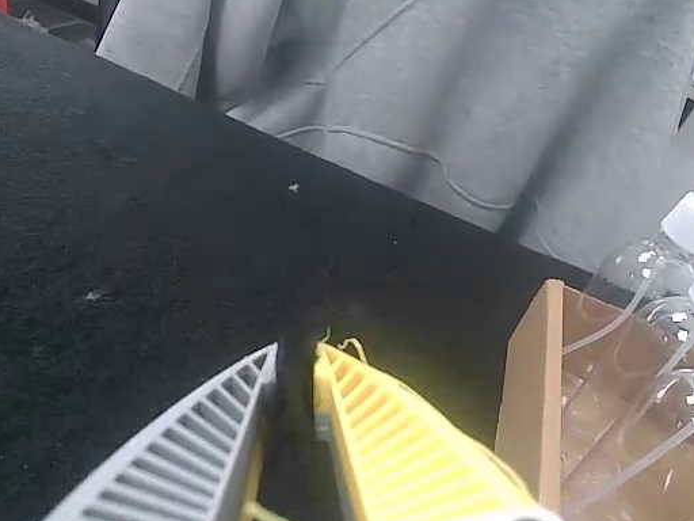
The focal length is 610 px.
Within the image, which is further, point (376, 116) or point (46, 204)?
point (376, 116)

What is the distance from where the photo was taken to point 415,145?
0.548 m

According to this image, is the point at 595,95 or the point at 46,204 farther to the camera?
the point at 595,95

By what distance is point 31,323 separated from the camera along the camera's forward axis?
10.14 inches

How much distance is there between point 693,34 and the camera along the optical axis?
472 millimetres

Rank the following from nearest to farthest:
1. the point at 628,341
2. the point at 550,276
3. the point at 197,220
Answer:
the point at 628,341 < the point at 197,220 < the point at 550,276

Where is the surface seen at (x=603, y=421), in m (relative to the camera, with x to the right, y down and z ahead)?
(0.134, 0.084, 0.324)

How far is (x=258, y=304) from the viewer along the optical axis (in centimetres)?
30.8

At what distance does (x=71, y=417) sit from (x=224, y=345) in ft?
0.233

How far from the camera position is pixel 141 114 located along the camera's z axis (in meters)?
0.410

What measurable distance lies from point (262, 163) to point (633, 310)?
24.6 cm

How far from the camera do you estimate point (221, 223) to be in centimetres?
34.9

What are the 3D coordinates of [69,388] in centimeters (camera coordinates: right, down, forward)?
(-10.7, 4.9, 24.0)

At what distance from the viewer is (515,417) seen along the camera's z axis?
0.260 m

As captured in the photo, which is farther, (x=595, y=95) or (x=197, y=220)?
(x=595, y=95)

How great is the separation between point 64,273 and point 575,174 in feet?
1.380

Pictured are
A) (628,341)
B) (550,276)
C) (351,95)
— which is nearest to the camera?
(628,341)

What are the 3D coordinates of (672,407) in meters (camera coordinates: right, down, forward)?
(0.115, 0.052, 0.219)

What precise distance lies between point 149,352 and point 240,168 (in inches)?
6.54

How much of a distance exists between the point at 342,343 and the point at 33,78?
0.275 meters

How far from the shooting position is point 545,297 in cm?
28.7

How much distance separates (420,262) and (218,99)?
309mm

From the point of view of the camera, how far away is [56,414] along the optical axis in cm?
23.0
